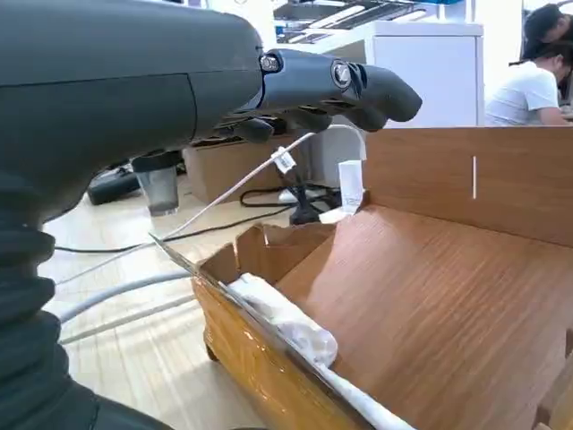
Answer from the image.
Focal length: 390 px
[request] For this photo, is the surface at (302, 289) or the surface at (545, 245) closer to the camera?
[reply] The nearer to the camera, of the surface at (302, 289) and the surface at (545, 245), is the surface at (545, 245).
[request] Between the surface at (273, 241) and the surface at (545, 245), what's the distance? In centimetres, please. No need to be exact.
[reply] From the surface at (273, 241) to the surface at (545, 245) it is 18 centimetres.
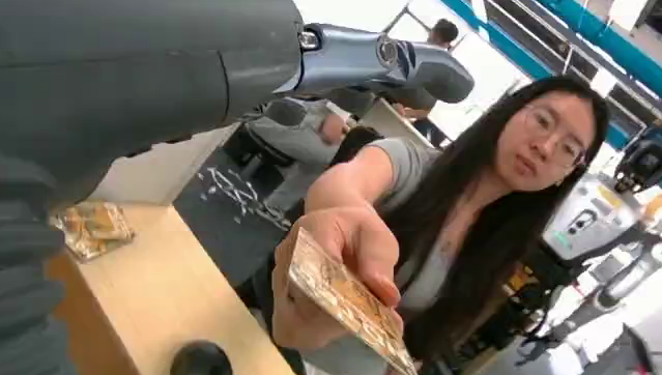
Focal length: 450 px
[request] Between the surface at (481, 255) and the surface at (491, 166), what's the distance? In centimetres, please. No need to be exact.
[reply] From the surface at (481, 255) to the surface at (491, 166) it is 16 centimetres.
